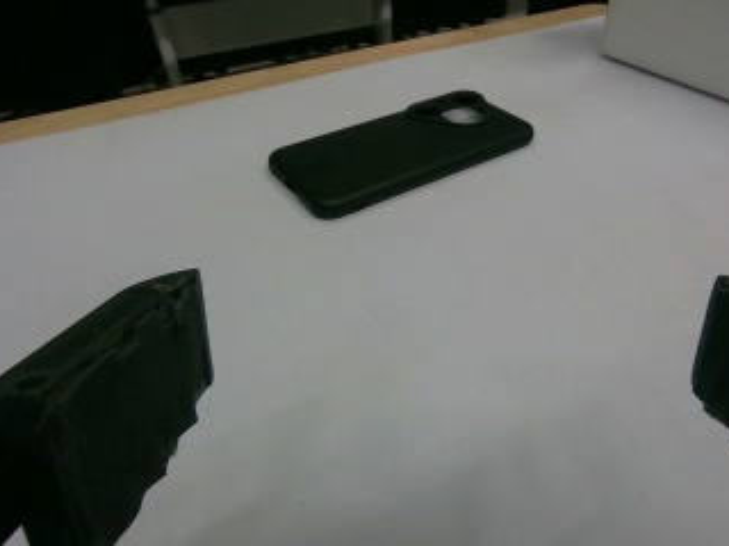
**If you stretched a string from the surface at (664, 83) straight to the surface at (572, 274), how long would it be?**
27.3 centimetres.

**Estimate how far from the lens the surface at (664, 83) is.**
39.0 centimetres.

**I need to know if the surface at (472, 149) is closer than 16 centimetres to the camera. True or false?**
False.

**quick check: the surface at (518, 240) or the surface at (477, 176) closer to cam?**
The surface at (518, 240).

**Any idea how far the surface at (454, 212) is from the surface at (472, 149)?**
5.8 centimetres.

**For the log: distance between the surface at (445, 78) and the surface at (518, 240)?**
22.1 centimetres.

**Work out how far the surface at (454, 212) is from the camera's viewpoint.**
26.8 centimetres.

